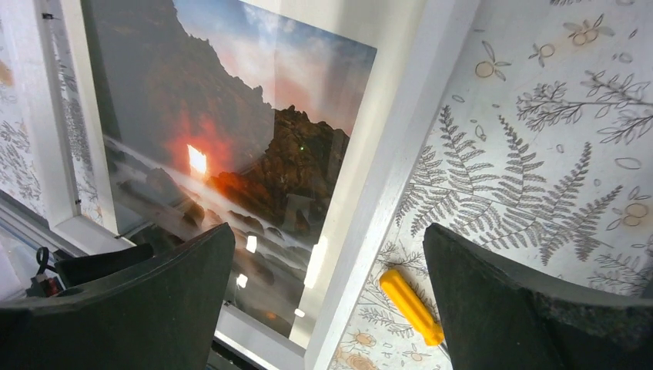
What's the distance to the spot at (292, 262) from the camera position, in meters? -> 0.300 m
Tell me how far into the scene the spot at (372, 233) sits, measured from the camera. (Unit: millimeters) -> 235 mm
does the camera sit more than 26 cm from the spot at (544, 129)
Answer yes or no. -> no
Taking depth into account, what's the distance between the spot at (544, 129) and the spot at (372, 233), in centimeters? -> 12.1 cm
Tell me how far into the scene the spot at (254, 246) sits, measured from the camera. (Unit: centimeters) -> 31.3 cm
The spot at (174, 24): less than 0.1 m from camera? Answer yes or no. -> no
